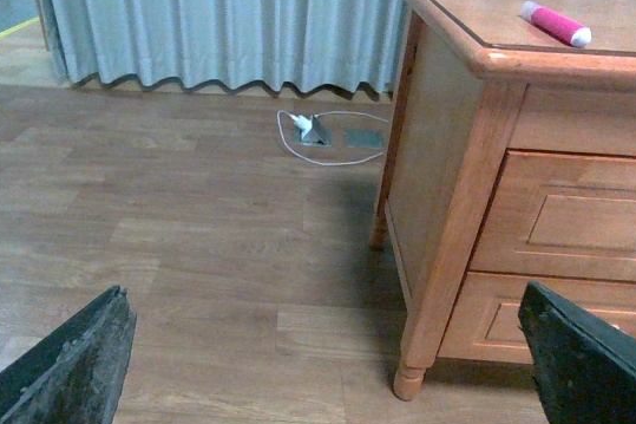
How far must I translate sideways so my jaws align with the pink marker @ [556, 24], in cm? Roughly is fine.
Right 25 centimeters.
Quick check: fingertips to the pink marker @ [556, 24], along the approach axis, how far, in cm? Roughly is fine.
~37 centimeters.
